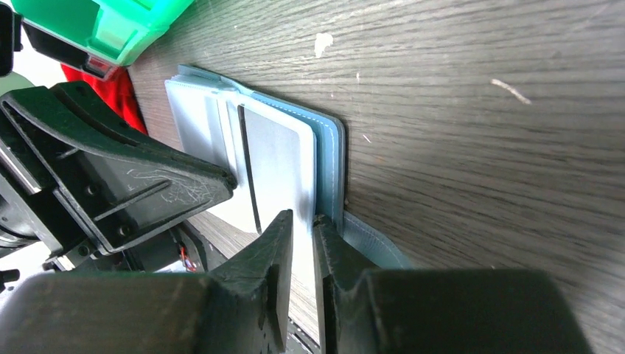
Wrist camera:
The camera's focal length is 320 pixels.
Q1. How far is the spot at (335, 241) from me, looking through this camera? Give it in inches. Round it. Digits only.
A1. 4

Q2. how far is the spot at (335, 241) from the spot at (250, 40) in real life
Give it in inches. Round it. Digits only.
A2. 4

Q3. Using depth, how far is the spot at (51, 103) from the spot at (299, 158)? Give it in inches. Round it. Digits only.
A3. 6

Q4. So how far away from us is the spot at (250, 40) in this picture? Give it in inches. Round it. Digits only.
A4. 6

Q5. The spot at (93, 175) vs the spot at (299, 158), which is nearer the lens?
A5. spot at (299, 158)

Q6. What's the range from the camera to the spot at (484, 178)? Give it in inches. Round it. Digits only.
A6. 3

Q7. What's the z-distance of the spot at (51, 103) from the camera? Give it in inches. Round it. Digits only.
A7. 7

